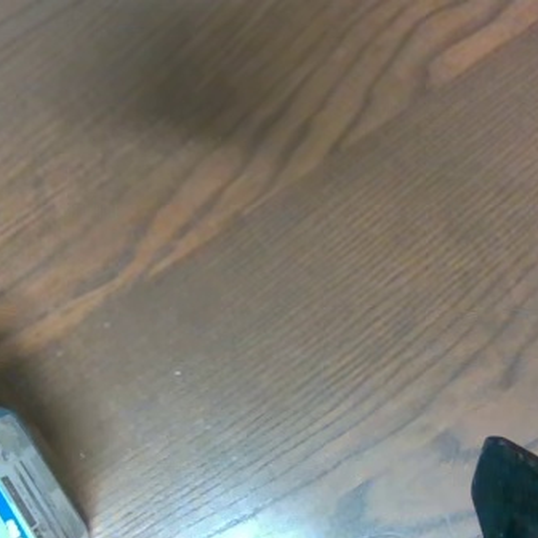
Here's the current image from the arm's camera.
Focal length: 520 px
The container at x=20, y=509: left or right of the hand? Left!
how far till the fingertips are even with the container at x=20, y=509 5 inches forward.
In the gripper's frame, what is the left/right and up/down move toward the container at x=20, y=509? 4 inches left, then 6 inches down.
